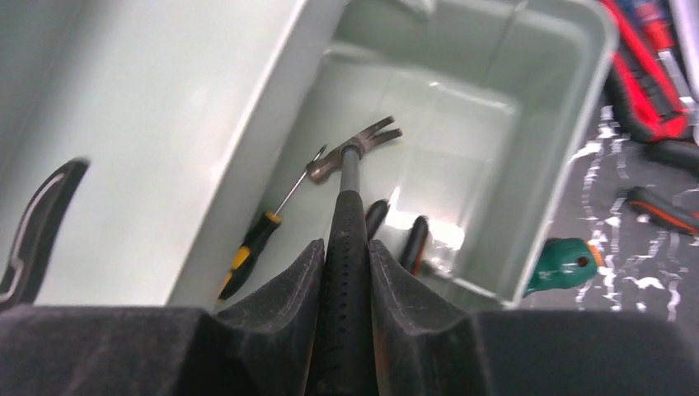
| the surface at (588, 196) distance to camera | 0.28m |
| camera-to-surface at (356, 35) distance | 0.29m |
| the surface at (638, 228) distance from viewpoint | 0.27m |
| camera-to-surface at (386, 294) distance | 0.09m |
